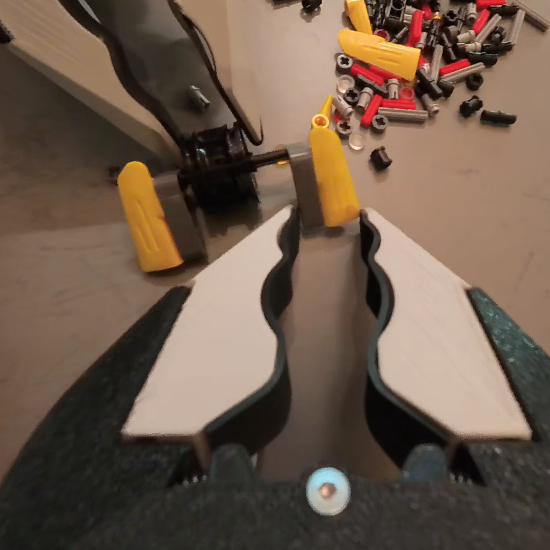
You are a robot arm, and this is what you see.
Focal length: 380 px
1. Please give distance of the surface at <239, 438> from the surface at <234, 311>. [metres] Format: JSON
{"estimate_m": 0.029}
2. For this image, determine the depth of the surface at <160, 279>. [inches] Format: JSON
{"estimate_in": 6.1}
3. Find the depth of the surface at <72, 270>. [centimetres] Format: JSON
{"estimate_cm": 15.7}
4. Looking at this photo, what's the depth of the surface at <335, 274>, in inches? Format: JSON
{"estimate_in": 6.1}
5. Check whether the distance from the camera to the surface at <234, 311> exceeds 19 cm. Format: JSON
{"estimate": false}
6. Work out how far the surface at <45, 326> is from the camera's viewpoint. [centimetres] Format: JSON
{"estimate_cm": 15.3}
